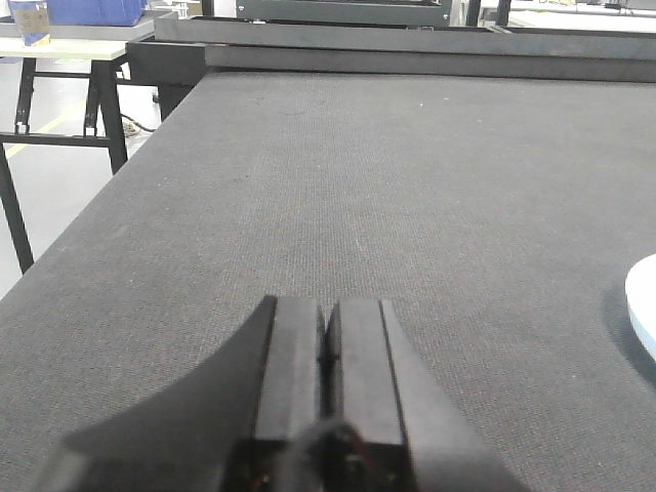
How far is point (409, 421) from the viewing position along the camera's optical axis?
0.07 m

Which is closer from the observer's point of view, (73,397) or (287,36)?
(73,397)

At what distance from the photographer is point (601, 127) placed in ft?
2.34

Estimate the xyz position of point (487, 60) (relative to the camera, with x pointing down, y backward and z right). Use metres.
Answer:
(-0.324, -1.016, 0.340)

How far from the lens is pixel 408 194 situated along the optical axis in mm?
490

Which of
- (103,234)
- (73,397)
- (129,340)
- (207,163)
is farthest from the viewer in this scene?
(207,163)

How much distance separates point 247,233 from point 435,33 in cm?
76.1

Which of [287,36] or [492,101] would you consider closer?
[492,101]

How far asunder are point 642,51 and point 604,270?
847 millimetres

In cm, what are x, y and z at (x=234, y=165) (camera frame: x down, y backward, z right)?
(-6.3, -54.6, -8.9)

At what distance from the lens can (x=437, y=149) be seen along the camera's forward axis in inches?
23.92

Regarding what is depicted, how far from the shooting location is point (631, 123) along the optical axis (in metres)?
0.73

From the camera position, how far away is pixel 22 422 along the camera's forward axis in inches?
9.40

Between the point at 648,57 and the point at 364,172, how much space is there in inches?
32.11

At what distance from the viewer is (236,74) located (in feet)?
3.13

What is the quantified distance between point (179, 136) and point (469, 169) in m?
0.35

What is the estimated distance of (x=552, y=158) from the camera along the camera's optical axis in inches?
23.31
